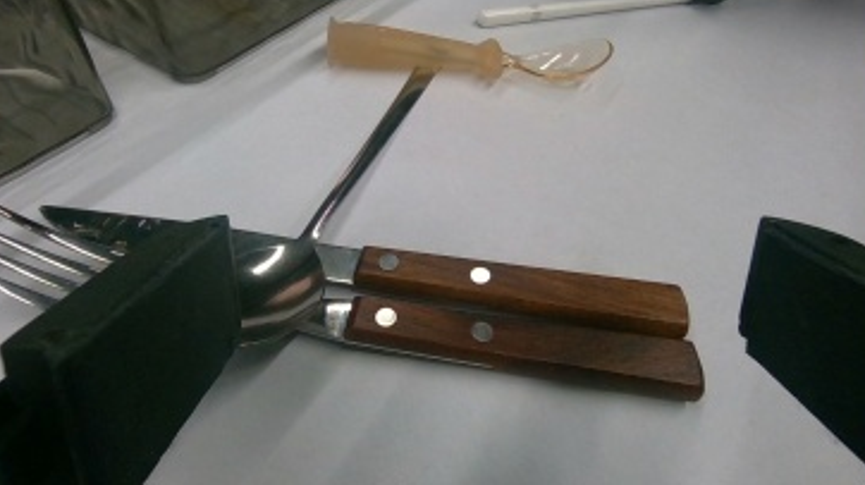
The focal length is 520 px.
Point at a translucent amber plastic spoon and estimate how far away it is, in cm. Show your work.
Pixel: (462, 51)
Edge pixels: (327, 44), (604, 62)
Size in pixels = √((604 - 327)² + (62 - 44)²) = 278 px
Real size ≈ 13.6 cm
Depth = focal length × real size / size in pixels = 520 × 13.6 / 278 = 25.4 cm
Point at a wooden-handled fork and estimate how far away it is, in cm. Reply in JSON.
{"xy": [534, 345], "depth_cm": 14.0}
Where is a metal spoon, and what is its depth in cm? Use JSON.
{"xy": [275, 283], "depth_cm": 13.2}
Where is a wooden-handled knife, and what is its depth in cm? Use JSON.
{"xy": [522, 283], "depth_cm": 15.2}
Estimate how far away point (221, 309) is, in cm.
7.9
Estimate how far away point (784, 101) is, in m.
0.252
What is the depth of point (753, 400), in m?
0.147
